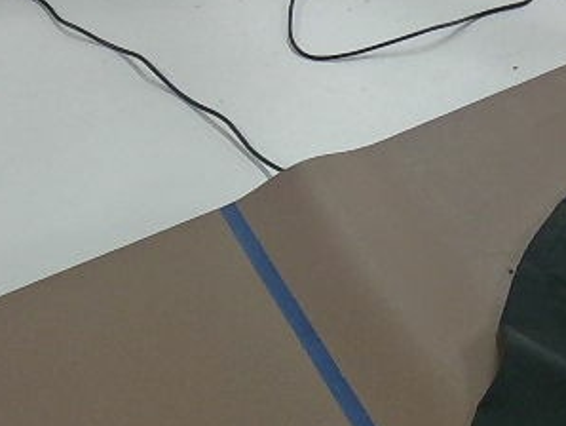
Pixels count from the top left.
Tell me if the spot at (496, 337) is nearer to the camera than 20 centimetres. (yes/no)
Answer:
No.
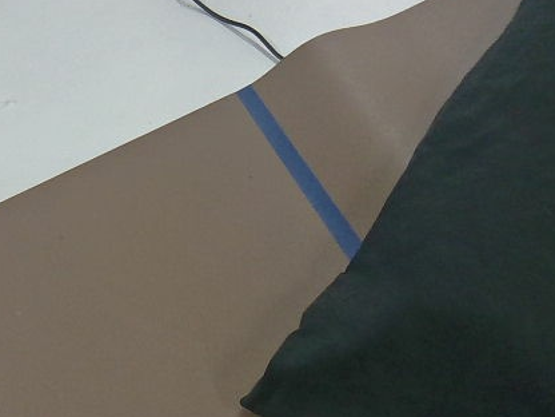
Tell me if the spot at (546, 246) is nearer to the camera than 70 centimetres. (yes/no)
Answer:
Yes.
